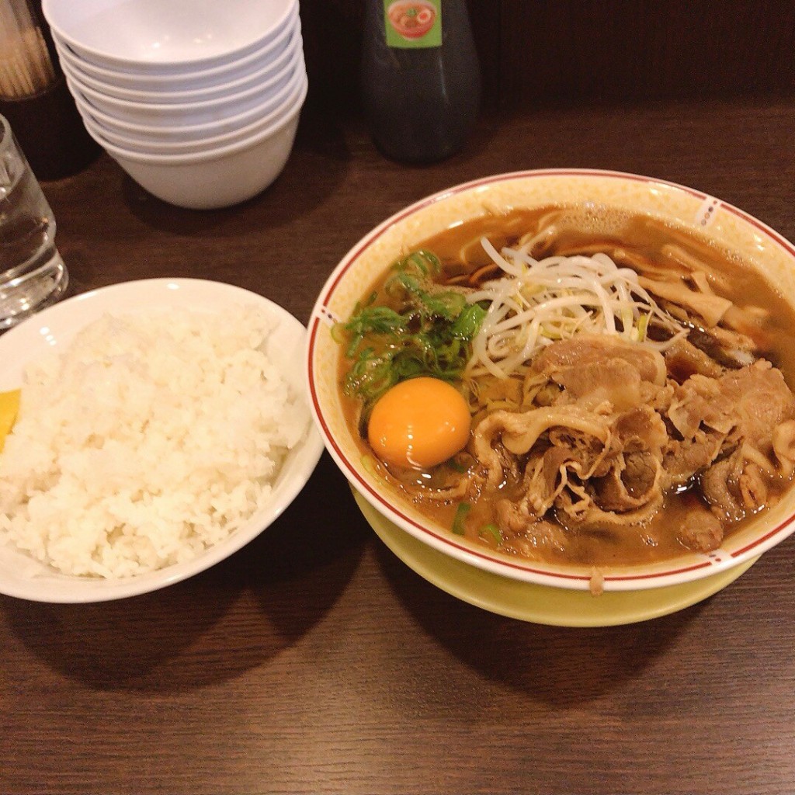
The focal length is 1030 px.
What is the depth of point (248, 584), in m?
0.44
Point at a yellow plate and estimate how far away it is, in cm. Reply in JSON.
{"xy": [539, 597], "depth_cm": 40.0}
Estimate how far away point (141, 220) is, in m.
0.62
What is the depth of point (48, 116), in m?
0.62
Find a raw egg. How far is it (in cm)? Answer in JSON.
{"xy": [419, 424], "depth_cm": 42.8}
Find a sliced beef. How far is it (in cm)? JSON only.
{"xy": [600, 355], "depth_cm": 42.9}
